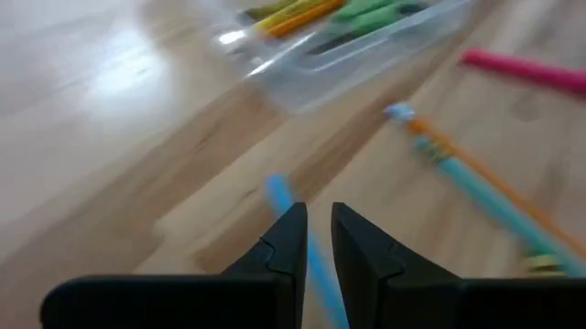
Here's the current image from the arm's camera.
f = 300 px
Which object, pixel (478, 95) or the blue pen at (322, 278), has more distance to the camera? Pixel (478, 95)
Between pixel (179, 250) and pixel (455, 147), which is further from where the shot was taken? Pixel (455, 147)
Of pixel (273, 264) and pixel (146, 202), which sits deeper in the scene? Pixel (146, 202)
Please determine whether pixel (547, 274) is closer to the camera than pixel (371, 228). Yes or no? No
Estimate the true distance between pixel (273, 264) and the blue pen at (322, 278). 7.1 cm
